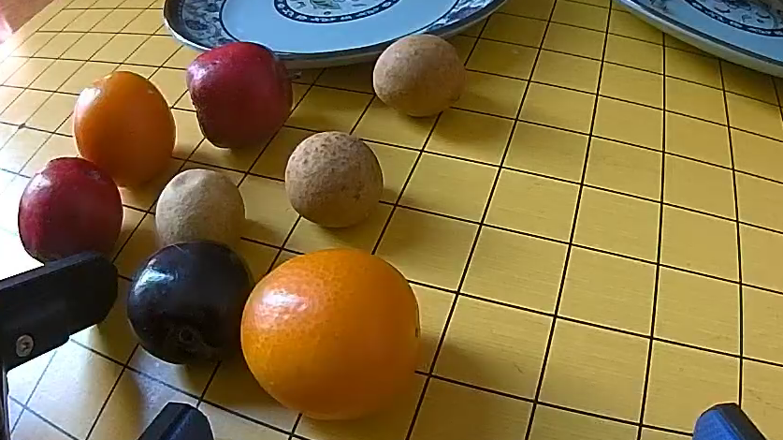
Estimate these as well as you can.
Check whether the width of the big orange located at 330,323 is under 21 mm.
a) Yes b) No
b) No

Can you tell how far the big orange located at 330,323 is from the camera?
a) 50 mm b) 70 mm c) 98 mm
c) 98 mm

